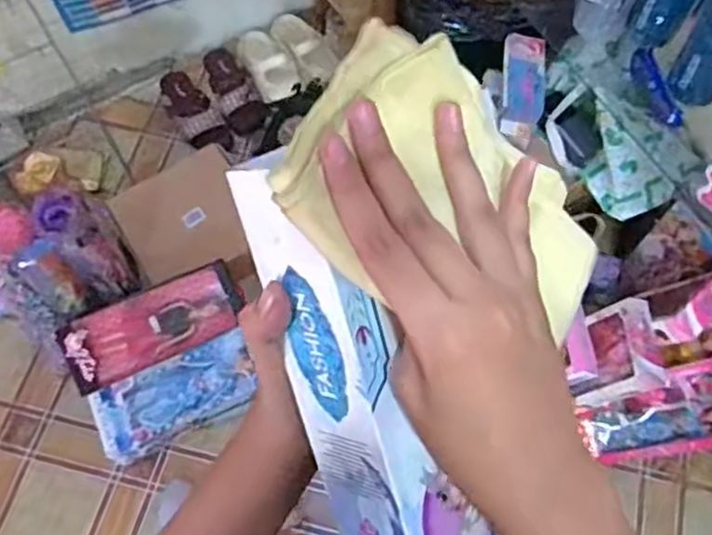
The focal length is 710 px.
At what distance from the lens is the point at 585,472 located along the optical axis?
28.1 cm

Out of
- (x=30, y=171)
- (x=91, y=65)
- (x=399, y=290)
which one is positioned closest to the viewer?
(x=399, y=290)

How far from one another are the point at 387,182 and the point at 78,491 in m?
1.319

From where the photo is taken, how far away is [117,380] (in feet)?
4.471

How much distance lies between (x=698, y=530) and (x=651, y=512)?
0.090m

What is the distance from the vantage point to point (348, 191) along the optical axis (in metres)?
0.263

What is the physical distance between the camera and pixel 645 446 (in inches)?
48.52

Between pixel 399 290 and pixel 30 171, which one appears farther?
pixel 30 171

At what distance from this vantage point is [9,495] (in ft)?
4.582

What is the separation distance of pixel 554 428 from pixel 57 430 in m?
1.333

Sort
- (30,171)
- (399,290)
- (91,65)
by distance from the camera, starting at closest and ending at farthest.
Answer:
(399,290), (30,171), (91,65)

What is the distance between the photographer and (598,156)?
4.051ft

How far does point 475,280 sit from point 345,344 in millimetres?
63

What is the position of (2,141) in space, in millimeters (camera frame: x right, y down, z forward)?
(-741, -270, 1543)

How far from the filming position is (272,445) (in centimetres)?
36.5

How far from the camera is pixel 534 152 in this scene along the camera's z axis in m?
1.279

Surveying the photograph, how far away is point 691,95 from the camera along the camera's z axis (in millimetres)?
951

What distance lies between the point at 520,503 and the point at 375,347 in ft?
0.273

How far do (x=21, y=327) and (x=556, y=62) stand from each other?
45.17 inches

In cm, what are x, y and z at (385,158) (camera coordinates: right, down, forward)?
(1.2, -4.2, 26.7)

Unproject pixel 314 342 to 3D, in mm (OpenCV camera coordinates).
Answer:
(-17, 31, 309)
